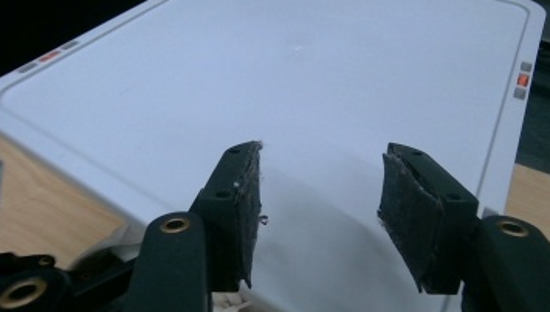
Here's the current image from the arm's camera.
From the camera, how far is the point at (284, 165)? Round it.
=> 14 centimetres.
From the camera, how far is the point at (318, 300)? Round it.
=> 10 centimetres.
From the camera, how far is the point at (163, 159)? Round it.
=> 14 centimetres.
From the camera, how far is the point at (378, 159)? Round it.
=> 14 centimetres.
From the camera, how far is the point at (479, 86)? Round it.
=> 17 centimetres.
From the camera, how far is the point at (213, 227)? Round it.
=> 8 centimetres.
